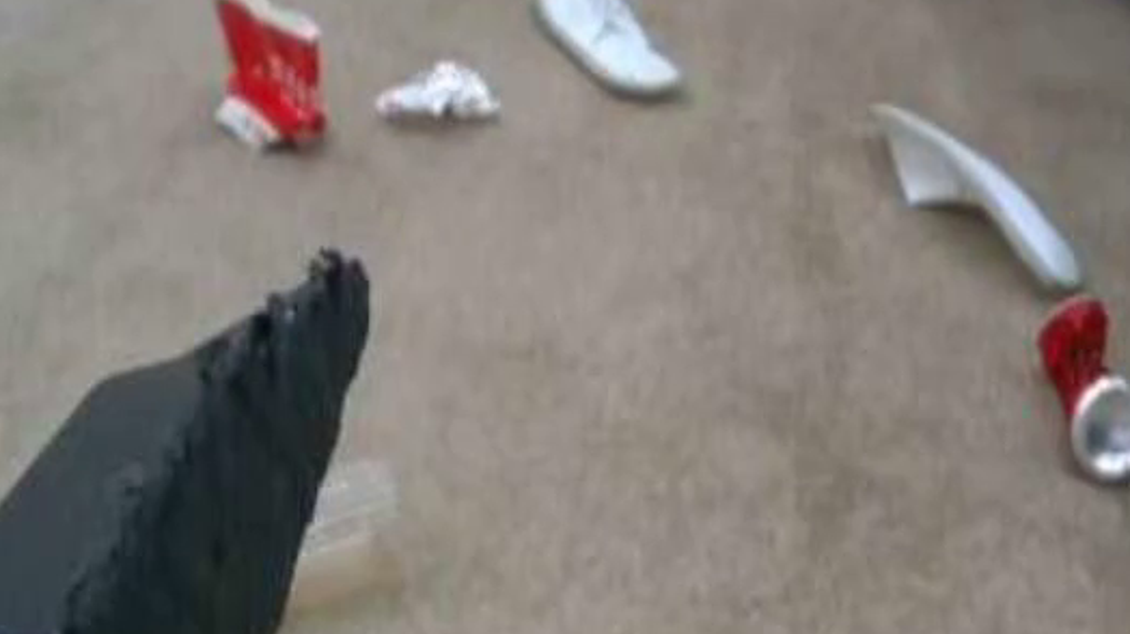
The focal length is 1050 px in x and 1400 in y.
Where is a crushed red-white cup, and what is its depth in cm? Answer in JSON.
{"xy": [266, 63], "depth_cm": 89.5}
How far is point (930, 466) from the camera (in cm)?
71.0
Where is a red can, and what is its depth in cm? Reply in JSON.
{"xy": [1092, 384], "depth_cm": 72.8}
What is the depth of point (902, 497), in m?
0.685
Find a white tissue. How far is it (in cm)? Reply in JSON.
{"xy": [436, 91], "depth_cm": 97.0}
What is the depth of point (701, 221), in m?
0.915
